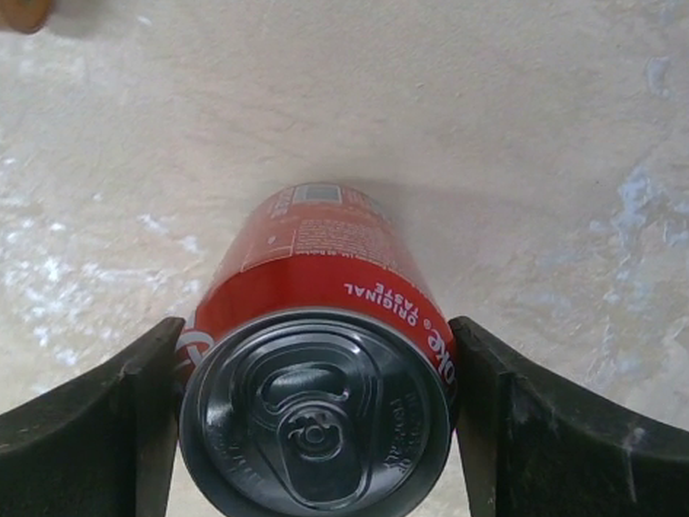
Range to the upright red cola can at column 316, row 405? Roughly is fine. Answer: approximately 4 in
farther from camera: the spot at pixel column 344, row 89 than the spot at pixel column 385, row 494? (yes/no) Answer: yes
How far into the scene is the spot at pixel column 88, row 411, counting from the camera? Roughly is fine. Answer: approximately 3 in
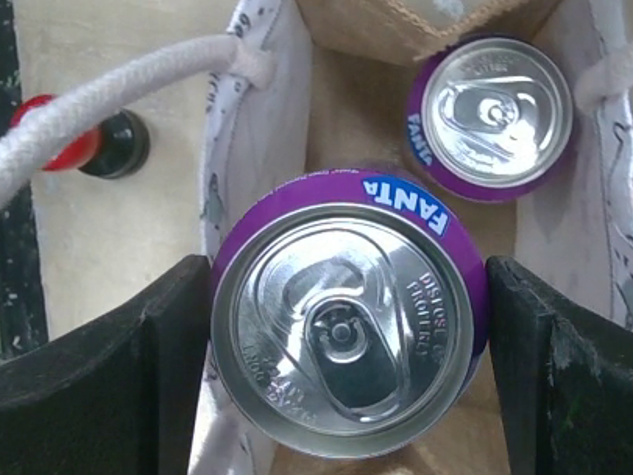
Range to the upright purple Fanta can at column 342, row 316? Roughly is fine. Answer: approximately 5 in
farther from camera: the spot at pixel column 421, row 81 than the spot at pixel column 337, row 362? (yes/no) Answer: yes
How far into the scene is the spot at pixel column 119, row 401, counting from the camera? Roughly is fine. Answer: approximately 3 in
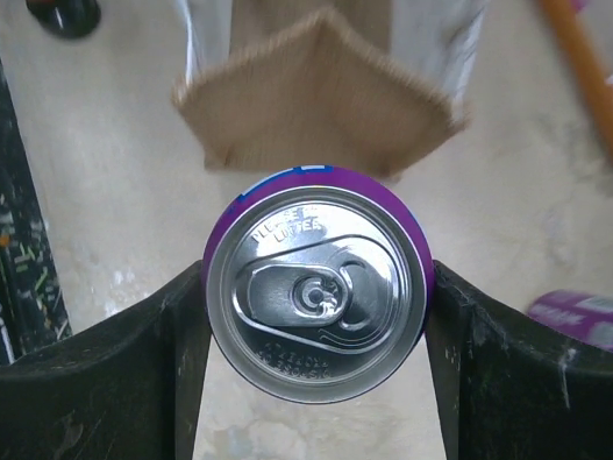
Range to the purple can at column 315, row 295? Roughly is fine. Answer: approximately 4 in
farther from camera: the spot at pixel column 312, row 248 than the spot at pixel column 25, row 84? (yes/no) Answer: no
How far into the scene is the spot at pixel column 585, row 261, counting from the camera? Roughly is fine. Answer: approximately 13 in
